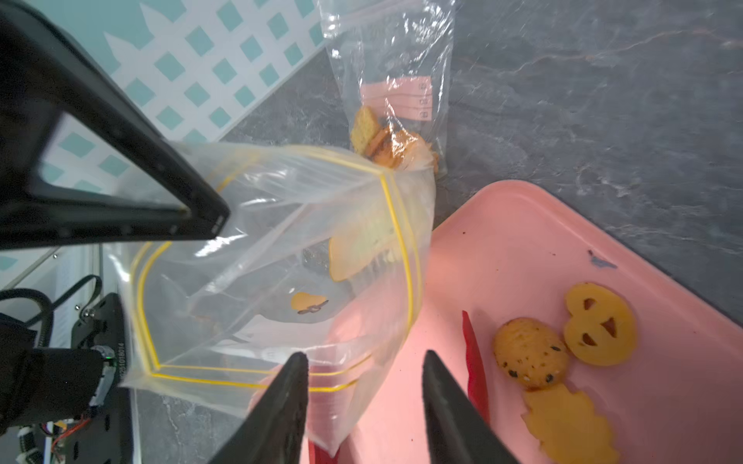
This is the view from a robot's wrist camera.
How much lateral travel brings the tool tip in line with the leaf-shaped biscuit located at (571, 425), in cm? 11.7 centimeters right, approximately.
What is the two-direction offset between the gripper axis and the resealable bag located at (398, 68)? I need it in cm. Move the gripper 2.7 centimeters right and 10.1 centimeters up.
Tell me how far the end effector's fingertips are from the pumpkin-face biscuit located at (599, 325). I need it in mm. roughly 169 millimeters
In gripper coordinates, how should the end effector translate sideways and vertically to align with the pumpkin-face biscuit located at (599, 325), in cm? It's 15.1 centimeters right and 4.3 centimeters down.
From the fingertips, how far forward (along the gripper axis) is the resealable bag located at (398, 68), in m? That'd be 0.210 meters.
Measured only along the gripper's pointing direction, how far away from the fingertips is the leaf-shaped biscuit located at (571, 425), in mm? 24 millimeters or so.
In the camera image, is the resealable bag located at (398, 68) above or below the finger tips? In the camera image, the resealable bag located at (398, 68) is above the finger tips.
